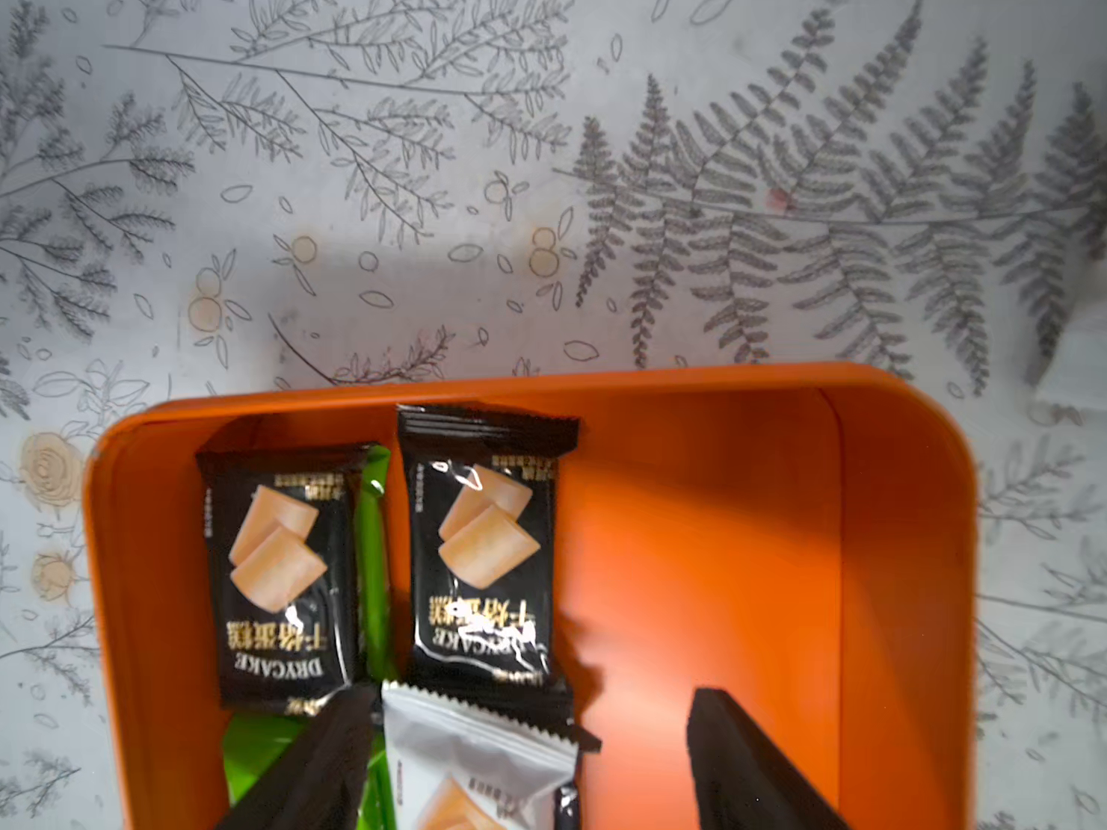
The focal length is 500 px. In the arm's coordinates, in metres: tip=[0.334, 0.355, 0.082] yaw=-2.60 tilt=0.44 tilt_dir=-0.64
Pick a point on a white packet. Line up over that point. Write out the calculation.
White packet: pixel (479, 789)
Spot straight below the gripper: (566, 594)
Offset right in the image ~ -0.019 m
Offset up in the image ~ -0.038 m
Image right, in the arm's axes = (cos(yaw), sin(yaw)) = (cos(-2.60), sin(-2.60)) = (-0.857, -0.516)
Image up, in the arm's axes = (-sin(yaw), cos(yaw)) = (0.516, -0.857)
Move = offset right * image right + offset up * image up = -0.019 * (-0.857, -0.516) + (-0.038) * (0.516, -0.857) = (-0.003, 0.042) m
New position = tip + move = (0.334, 0.355) + (-0.003, 0.042) = (0.331, 0.397) m
Distance to move = sqrt((-0.003)**2 + 0.042**2) = 0.042 m
Lined up already (within 0.02 m)? 0.042 >= 0.02, so no
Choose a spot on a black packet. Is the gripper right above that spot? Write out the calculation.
Black packet: pixel (481, 548)
Spot straight below the gripper: (566, 594)
Offset right in the image ~ -0.022 m
Offset up in the image ~ 0.017 m
Image right, in the arm's axes = (cos(yaw), sin(yaw)) = (cos(-2.60), sin(-2.60)) = (-0.857, -0.516)
Image up, in the arm's axes = (-sin(yaw), cos(yaw)) = (0.516, -0.857)
Move = offset right * image right + offset up * image up = -0.022 * (-0.857, -0.516) + 0.017 * (0.516, -0.857) = (0.028, -0.003) m
New position = tip + move = (0.334, 0.355) + (0.028, -0.003) = (0.362, 0.352) m
Distance to move = sqrt(0.028**2 + (-0.003)**2) = 0.028 m
Lined up (within 0.02 m)? 0.028 >= 0.02, so no
